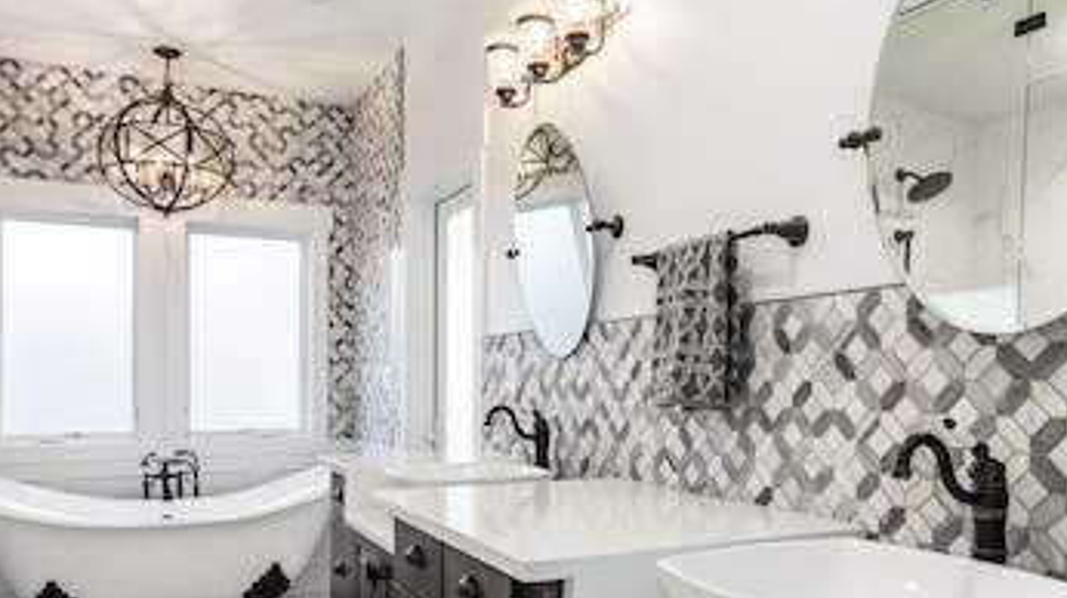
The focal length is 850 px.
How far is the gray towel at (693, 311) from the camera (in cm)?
191.2
